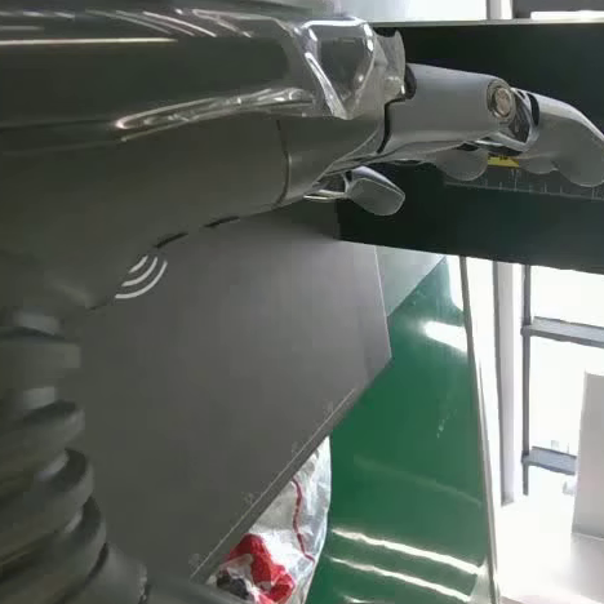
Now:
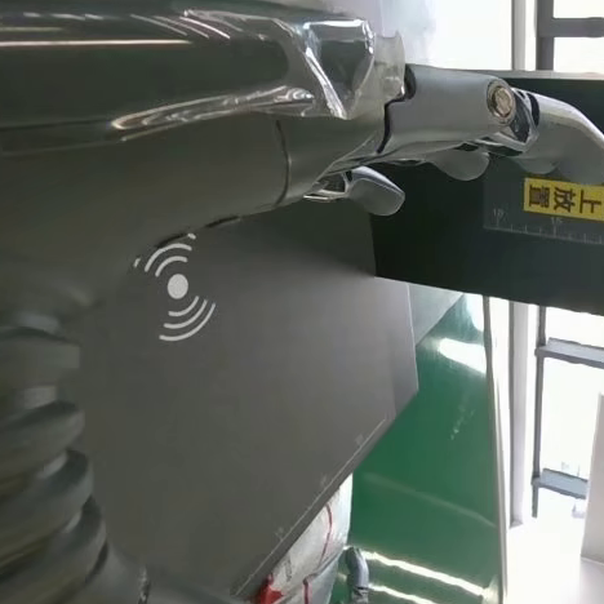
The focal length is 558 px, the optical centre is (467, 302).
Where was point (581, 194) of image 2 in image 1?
hidden
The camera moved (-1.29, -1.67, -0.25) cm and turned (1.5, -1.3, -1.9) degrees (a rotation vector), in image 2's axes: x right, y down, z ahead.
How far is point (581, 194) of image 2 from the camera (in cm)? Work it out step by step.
Match in image 1: hidden, so can't triangulate
Estimated depth: about 29.6 cm
